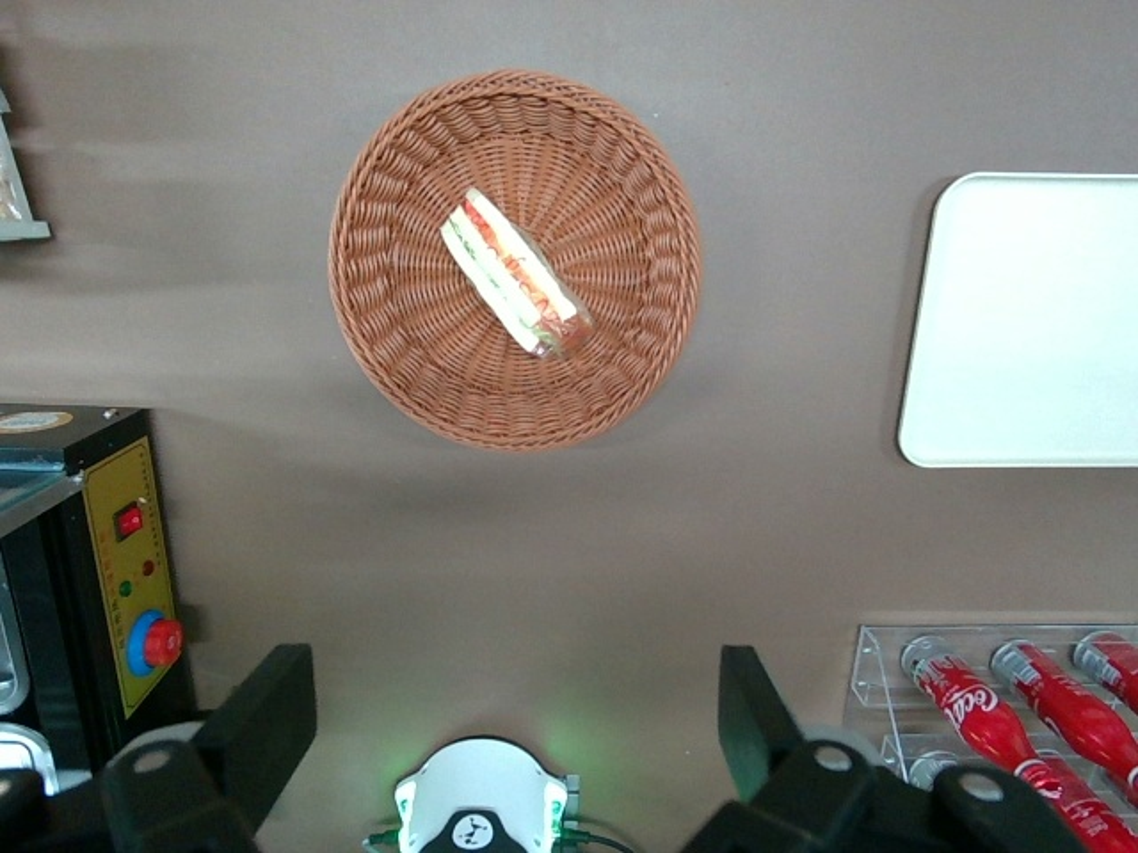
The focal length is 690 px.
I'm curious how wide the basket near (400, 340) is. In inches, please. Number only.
11.5

